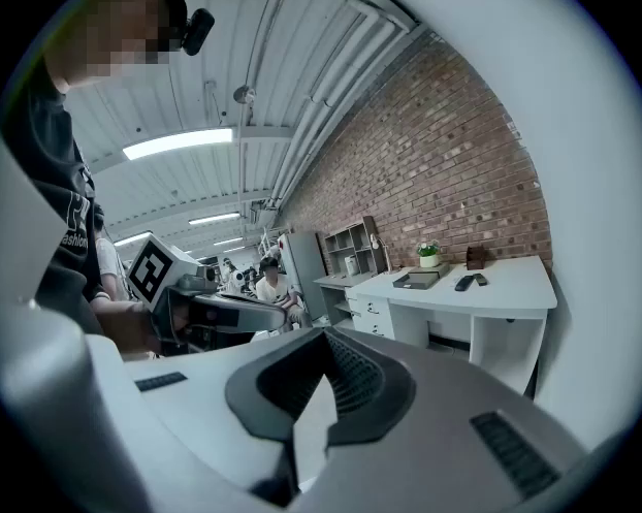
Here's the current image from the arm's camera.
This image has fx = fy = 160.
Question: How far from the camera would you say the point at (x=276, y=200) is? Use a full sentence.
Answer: The estimated depth of the point at (x=276, y=200) from the camera is 3581 millimeters.

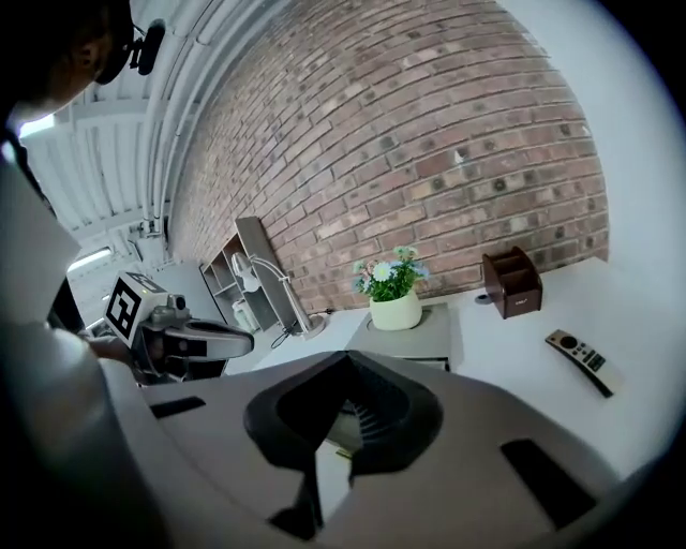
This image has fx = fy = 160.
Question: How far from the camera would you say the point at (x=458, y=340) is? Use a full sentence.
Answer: The estimated depth of the point at (x=458, y=340) from the camera is 311 millimeters.

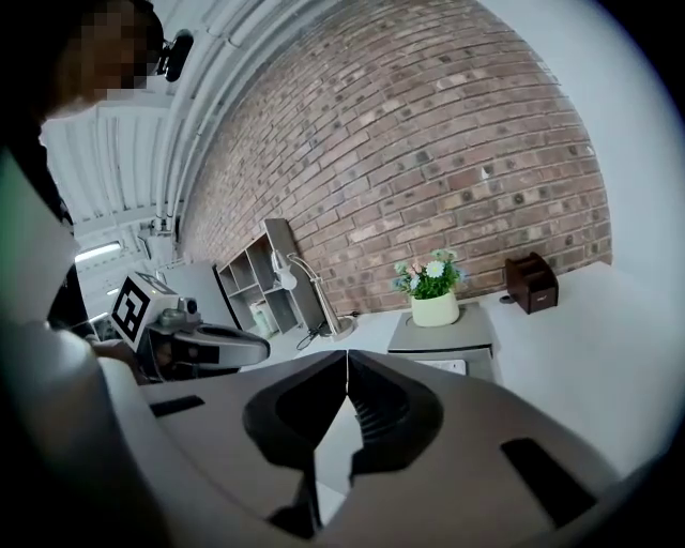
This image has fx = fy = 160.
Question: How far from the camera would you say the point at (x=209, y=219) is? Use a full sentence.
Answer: The estimated depth of the point at (x=209, y=219) from the camera is 1347 millimeters.

